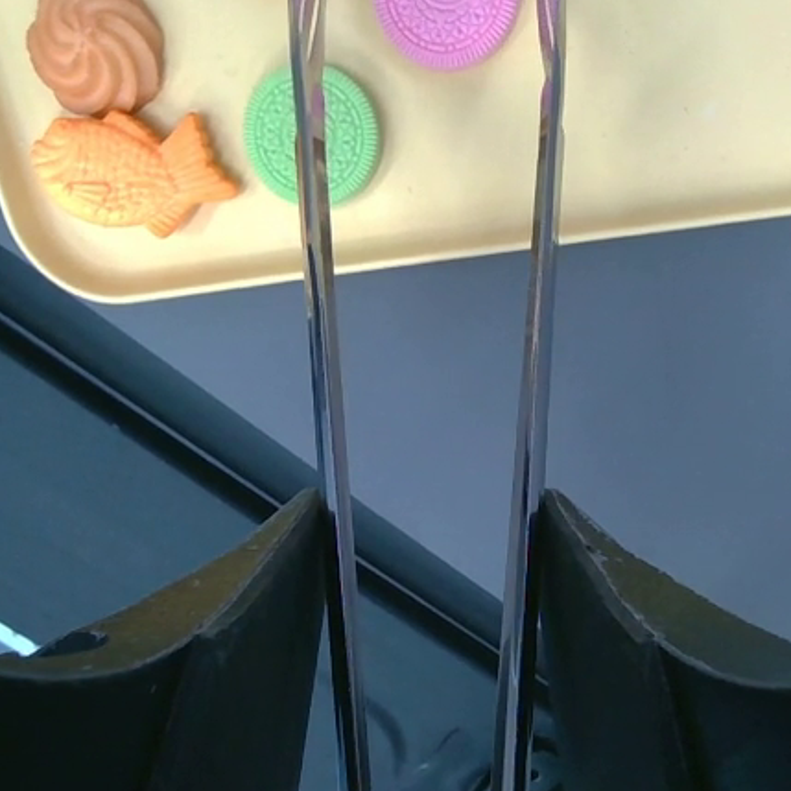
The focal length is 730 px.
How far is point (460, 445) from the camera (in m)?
0.279
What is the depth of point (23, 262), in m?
0.269
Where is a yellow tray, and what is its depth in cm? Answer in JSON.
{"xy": [758, 85], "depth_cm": 22.3}
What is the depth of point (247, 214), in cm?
24.7
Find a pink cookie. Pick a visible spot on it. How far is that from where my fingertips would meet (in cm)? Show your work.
Where the fingertips would meet: pixel (431, 502), depth ≈ 14.9 cm
Pink cookie: pixel (447, 10), depth ≈ 21.5 cm
Forward = object depth − fingertip depth = 21.5 − 14.9 = 6.6 cm
Right of the fingertips ≈ 0.3 cm
Down from the fingertips ≈ -13.8 cm
Straight-line distance = √(forward² + right² + down²) = √(6.6² + 0.3² + (-13.8)²) = 15.3 cm
